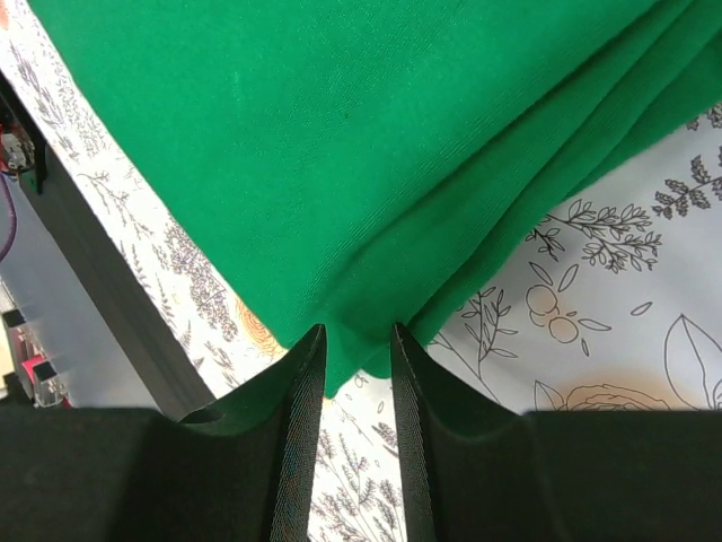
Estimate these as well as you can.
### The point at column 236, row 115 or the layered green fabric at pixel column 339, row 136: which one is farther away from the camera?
point at column 236, row 115

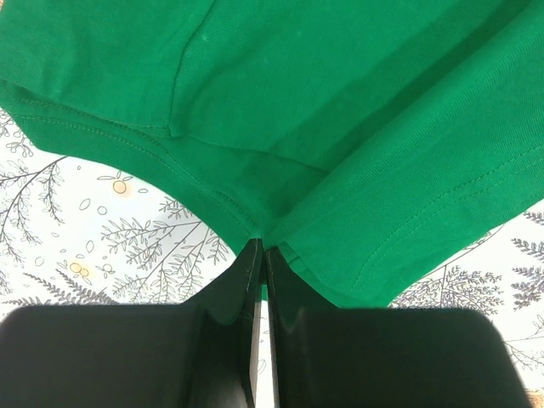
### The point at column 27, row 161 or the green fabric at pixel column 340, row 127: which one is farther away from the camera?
point at column 27, row 161

